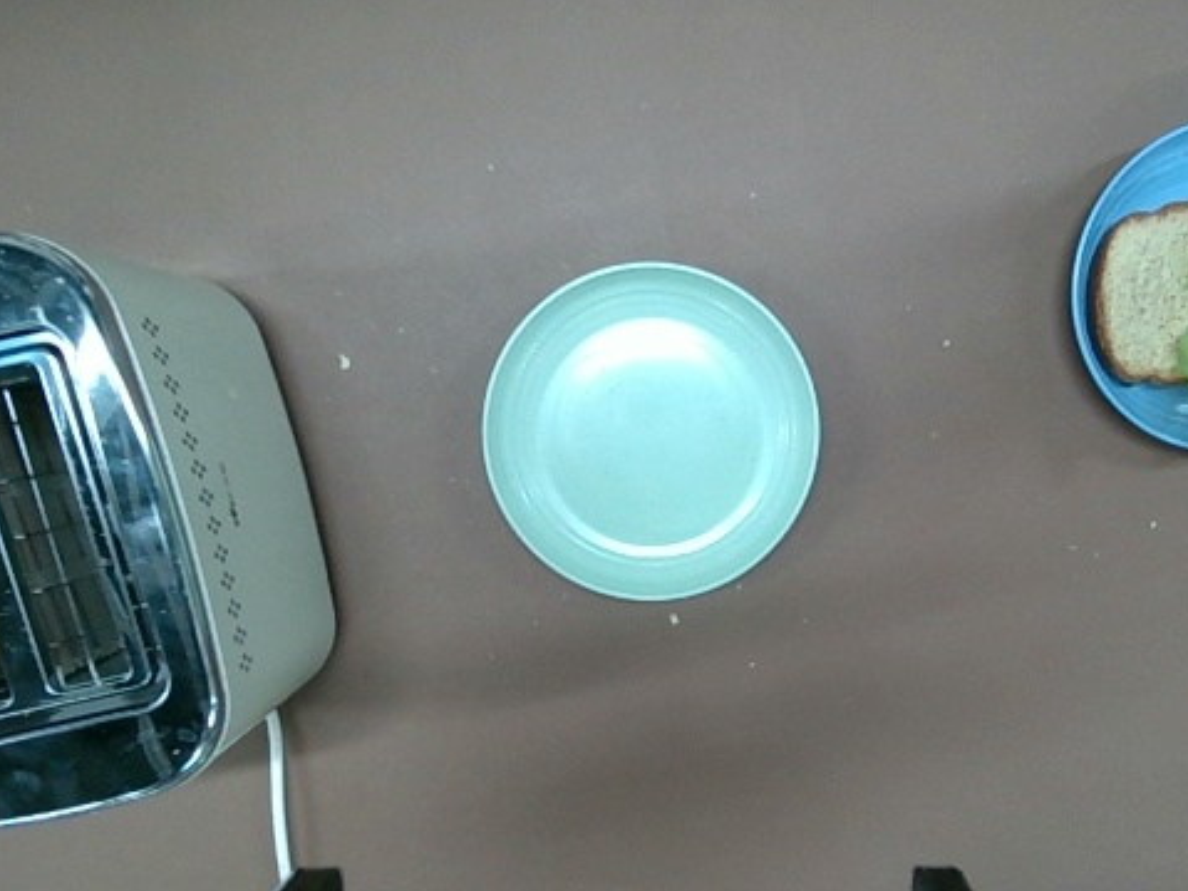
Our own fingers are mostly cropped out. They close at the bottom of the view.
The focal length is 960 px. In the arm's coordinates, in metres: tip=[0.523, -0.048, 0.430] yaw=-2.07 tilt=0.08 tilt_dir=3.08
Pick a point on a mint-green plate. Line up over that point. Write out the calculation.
Mint-green plate: pixel (648, 428)
Going straight down, the gripper lands at: (652, 514)
Error right in the picture ≈ -0.001 m
Error up in the picture ≈ 0.053 m
Picture right, in the arm's axes = (cos(yaw), sin(yaw)) = (cos(-2.07), sin(-2.07)) = (-0.479, -0.878)
Picture up, in the arm's axes = (-sin(yaw), cos(yaw)) = (0.878, -0.479)
Move = error right × picture right + error up × picture up = -0.001 × (-0.479, -0.878) + 0.053 × (0.878, -0.479) = (0.047, -0.025) m
Target = tip + move = (0.523, -0.048) + (0.047, -0.025) = (0.570, -0.073) m
Length of the move = √(0.047² + (-0.025)²) = 0.053 m
Already lined up (within 0.02 m)? 0.053 ≥ 0.02, so no
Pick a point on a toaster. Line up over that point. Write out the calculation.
Toaster: pixel (97, 400)
Going straight down, the gripper lands at: (652, 514)
Error right in the picture ≈ -0.227 m
Error up in the picture ≈ 0.079 m
Picture right, in the arm's axes = (cos(yaw), sin(yaw)) = (cos(-2.07), sin(-2.07)) = (-0.479, -0.878)
Picture up, in the arm's axes = (-sin(yaw), cos(yaw)) = (0.878, -0.479)
Move = error right × picture right + error up × picture up = -0.227 × (-0.479, -0.878) + 0.079 × (0.878, -0.479) = (0.178, 0.161) m
Target = tip + move = (0.523, -0.048) + (0.178, 0.161) = (0.701, 0.113) m
Length of the move = √(0.178² + 0.161²) = 0.240 m
Already lined up (within 0.02 m)? 0.240 ≥ 0.02, so no
